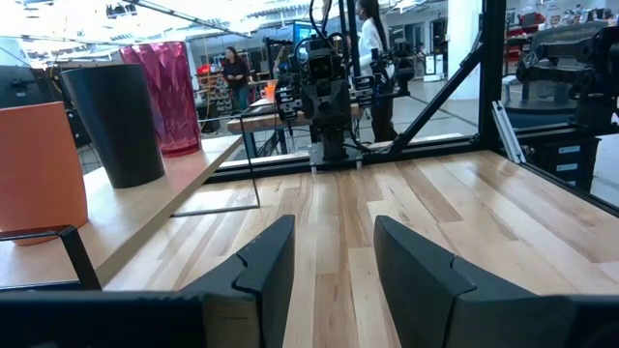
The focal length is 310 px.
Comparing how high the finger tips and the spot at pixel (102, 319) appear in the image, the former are higher.
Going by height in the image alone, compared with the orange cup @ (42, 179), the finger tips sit lower.
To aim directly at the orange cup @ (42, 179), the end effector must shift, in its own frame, down.
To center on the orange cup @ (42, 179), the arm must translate left.
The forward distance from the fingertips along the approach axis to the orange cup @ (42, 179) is 117 mm.
